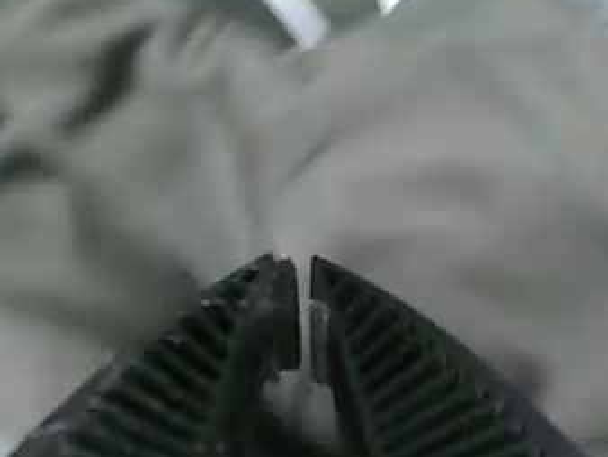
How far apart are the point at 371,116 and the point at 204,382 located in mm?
68

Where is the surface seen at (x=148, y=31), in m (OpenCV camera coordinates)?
(-0.028, -0.036, 0.149)

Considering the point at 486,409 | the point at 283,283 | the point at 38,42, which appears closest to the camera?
the point at 486,409

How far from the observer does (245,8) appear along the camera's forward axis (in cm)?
15.0

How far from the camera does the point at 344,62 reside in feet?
0.491

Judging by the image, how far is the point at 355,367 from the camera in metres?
0.106

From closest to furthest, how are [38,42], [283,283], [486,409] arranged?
[486,409] < [283,283] < [38,42]

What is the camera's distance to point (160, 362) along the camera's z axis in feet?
0.355

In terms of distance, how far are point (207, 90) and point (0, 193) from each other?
0.045 m

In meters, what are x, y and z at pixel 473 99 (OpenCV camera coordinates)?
(0.032, -0.024, 0.151)

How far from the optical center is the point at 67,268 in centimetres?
16.4

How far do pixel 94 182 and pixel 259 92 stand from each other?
0.037 metres

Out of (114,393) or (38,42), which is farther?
(38,42)

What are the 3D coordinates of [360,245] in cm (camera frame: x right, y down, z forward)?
(1.1, 0.3, 15.8)

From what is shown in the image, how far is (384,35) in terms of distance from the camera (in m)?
0.149

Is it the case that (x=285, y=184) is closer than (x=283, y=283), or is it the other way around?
(x=283, y=283)

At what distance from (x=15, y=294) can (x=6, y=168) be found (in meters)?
0.025

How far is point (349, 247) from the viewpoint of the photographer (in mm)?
158

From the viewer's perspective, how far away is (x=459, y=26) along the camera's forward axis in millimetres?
148

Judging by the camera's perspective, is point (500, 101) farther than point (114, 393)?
Yes

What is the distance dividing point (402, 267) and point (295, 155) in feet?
0.098

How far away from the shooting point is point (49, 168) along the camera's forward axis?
0.523 feet
